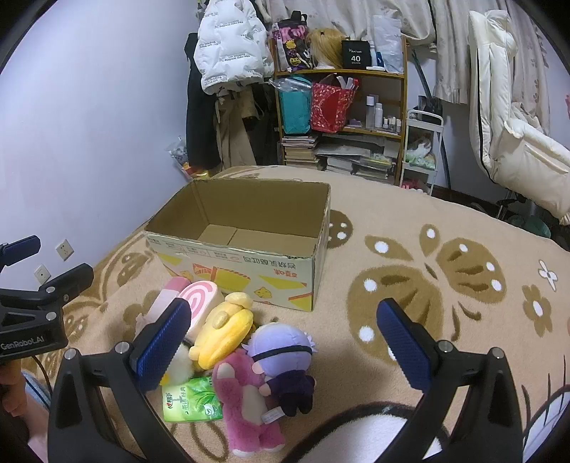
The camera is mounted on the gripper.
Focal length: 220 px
less depth (pixel (301, 316) vs the yellow plush toy at (223, 337)): the yellow plush toy at (223, 337)
the empty brown cardboard box at (249, 228) vs pixel (327, 62) farther: pixel (327, 62)
pixel (156, 159)/pixel (279, 312) farther from lens: pixel (156, 159)
